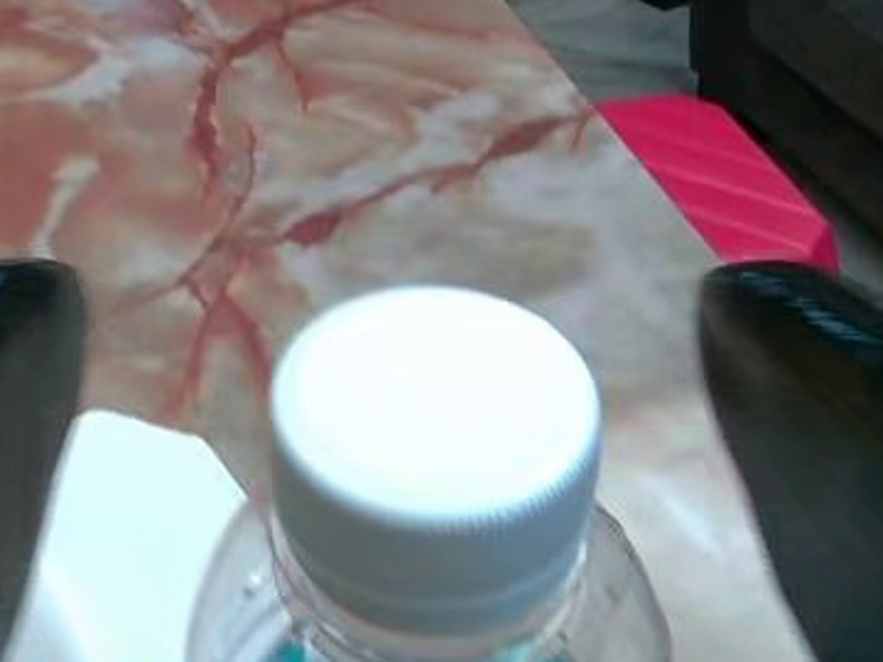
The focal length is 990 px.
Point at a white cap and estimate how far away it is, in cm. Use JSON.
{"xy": [435, 408], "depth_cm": 8.0}
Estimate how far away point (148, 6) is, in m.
0.47
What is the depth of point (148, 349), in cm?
27.8
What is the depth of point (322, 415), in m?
0.08
